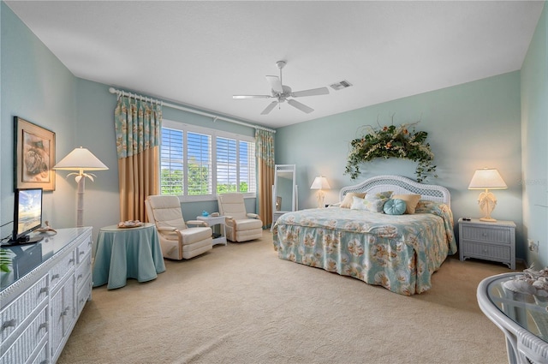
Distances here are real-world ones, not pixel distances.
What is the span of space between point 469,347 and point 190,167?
4.79m

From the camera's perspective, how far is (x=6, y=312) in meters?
1.03

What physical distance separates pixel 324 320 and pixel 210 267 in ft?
6.31

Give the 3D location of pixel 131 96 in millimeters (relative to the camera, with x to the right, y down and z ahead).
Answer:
(-2410, -1447, 4062)

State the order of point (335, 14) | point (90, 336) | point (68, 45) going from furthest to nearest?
point (68, 45) → point (335, 14) → point (90, 336)

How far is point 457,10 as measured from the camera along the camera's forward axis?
7.41ft

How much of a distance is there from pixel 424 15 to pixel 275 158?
4.87 metres

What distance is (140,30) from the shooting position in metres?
2.50

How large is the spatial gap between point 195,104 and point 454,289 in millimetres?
5032

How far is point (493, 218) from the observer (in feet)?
12.2

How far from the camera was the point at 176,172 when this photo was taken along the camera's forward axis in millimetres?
4785

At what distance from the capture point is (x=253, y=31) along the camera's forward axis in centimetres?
252

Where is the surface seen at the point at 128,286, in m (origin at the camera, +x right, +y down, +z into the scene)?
(-1.72, 1.24, 2.84)

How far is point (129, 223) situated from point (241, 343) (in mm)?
2128

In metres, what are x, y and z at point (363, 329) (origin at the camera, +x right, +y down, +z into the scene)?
(0.74, 1.21, 1.98)

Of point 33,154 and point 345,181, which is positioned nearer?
point 33,154

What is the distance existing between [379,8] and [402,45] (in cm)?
78

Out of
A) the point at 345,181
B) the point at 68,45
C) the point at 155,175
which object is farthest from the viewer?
the point at 345,181

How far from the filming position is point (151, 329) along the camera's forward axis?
2.01 meters

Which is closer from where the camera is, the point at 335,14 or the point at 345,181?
the point at 335,14

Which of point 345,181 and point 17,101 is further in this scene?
point 345,181

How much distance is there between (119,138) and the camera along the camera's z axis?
3.94m

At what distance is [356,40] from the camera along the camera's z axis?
2.70 m
